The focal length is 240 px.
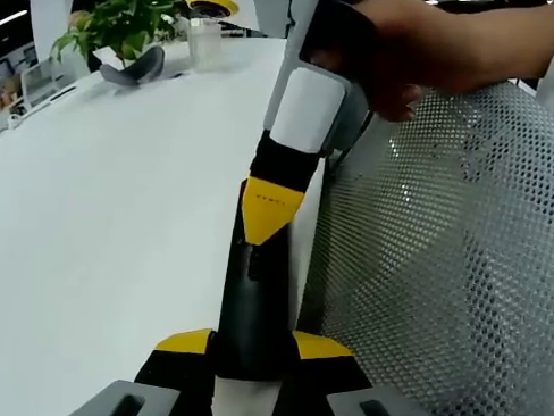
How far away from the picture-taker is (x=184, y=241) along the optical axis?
16.5 centimetres

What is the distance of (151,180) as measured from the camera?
0.212 meters

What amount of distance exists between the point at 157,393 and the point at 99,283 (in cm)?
12.3

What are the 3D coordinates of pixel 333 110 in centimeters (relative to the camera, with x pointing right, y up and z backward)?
(2.0, 3.4, -7.8)

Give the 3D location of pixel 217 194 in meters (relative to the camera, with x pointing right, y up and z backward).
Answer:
(-0.051, 0.011, -0.201)

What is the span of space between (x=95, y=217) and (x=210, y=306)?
0.140m

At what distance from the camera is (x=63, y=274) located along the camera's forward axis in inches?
5.06

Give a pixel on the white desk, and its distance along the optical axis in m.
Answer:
[84, 225], 0.165 m

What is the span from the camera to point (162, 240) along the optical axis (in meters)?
0.164

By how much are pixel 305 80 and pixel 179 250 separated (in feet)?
0.454

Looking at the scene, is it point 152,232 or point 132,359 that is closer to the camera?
point 132,359

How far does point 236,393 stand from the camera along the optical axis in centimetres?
9.7

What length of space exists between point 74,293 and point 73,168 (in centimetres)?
19.3

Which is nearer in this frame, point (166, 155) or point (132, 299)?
point (132, 299)

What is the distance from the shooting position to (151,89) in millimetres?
428

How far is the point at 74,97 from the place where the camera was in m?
0.490

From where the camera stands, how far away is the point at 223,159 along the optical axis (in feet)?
0.780

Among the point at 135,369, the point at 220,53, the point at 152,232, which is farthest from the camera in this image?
the point at 220,53
